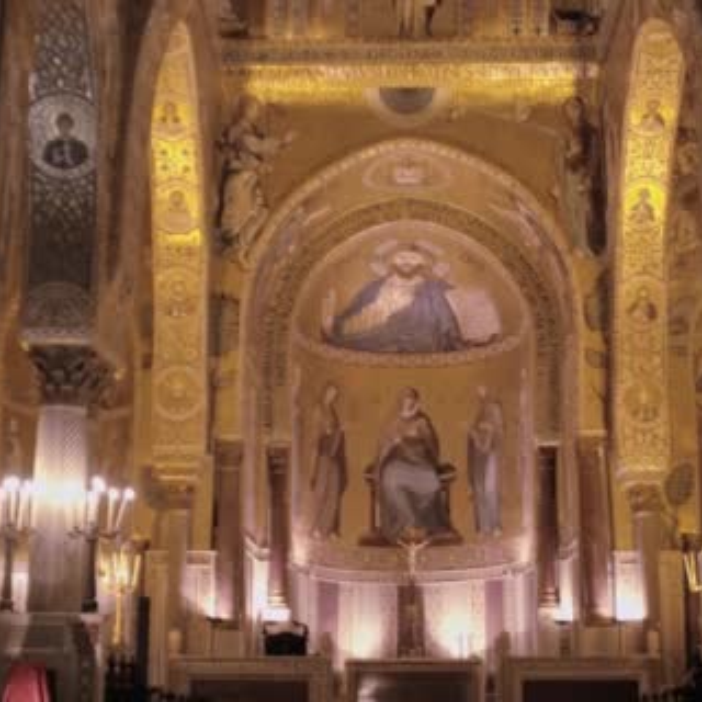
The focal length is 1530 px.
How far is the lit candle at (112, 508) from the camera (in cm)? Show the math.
Endpoints: (112, 486), (111, 531)
True size ≈ 40.4 cm
Size in the image = sqrt((112 - 111)^2 + (531 - 486)^2) = 45 px
Depth = focal length * true size / size in the image = 1530 * 40.4 / 45 = 1373.6 cm
